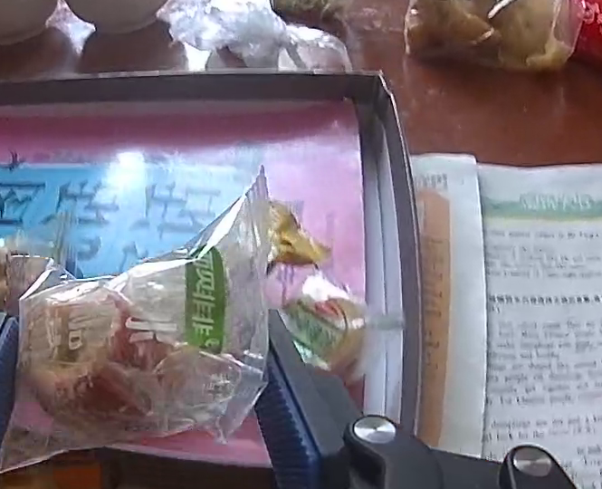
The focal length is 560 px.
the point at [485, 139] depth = 13 inches
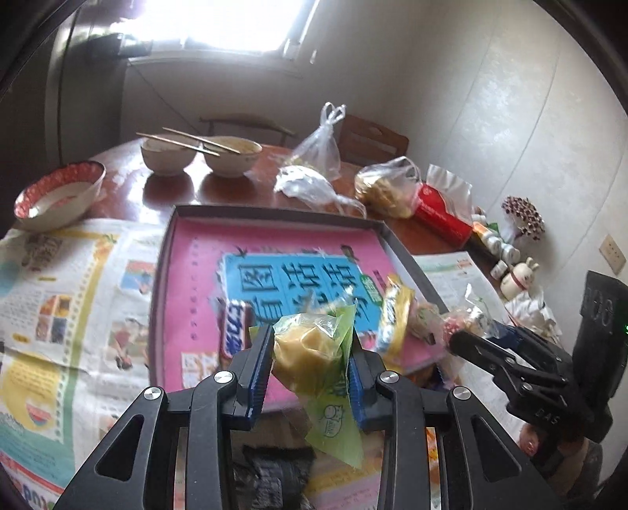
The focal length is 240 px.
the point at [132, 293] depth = 7 inches
